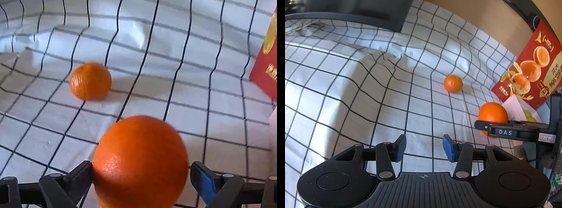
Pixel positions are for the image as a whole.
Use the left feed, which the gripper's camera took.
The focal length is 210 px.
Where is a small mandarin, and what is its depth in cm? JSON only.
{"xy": [90, 81], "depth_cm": 21.8}
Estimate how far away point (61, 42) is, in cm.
26.8
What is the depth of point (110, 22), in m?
0.256
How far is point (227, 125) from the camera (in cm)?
22.2
